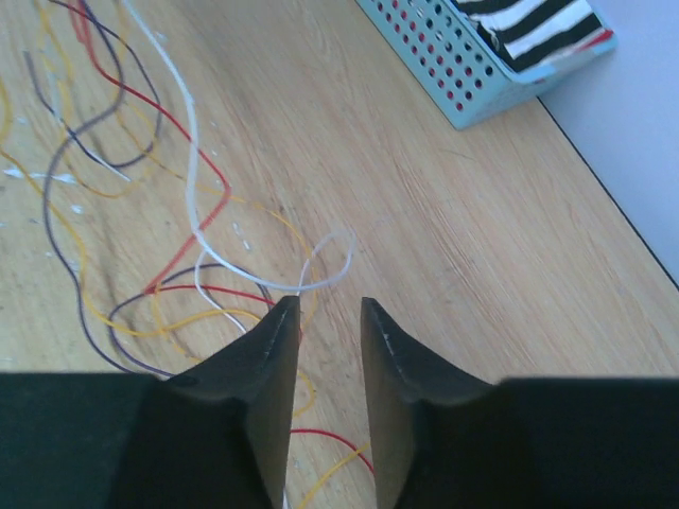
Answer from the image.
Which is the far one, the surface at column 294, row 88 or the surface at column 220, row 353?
The surface at column 294, row 88
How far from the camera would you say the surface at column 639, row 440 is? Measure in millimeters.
32 mm
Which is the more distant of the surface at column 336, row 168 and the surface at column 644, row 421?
The surface at column 336, row 168
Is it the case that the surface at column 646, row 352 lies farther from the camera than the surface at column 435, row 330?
Yes
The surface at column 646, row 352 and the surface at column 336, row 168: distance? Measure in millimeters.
335 mm
